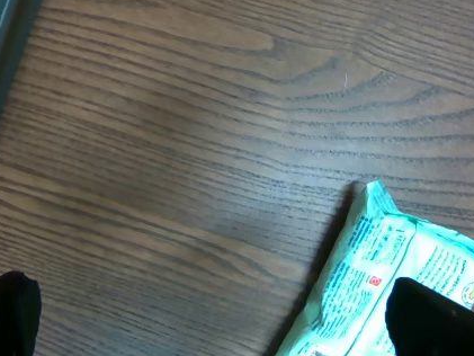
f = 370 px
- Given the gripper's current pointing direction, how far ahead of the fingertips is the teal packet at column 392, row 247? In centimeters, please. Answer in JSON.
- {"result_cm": 7.4}
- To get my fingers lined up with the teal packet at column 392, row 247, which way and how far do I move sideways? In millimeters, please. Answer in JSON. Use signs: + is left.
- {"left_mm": -92}
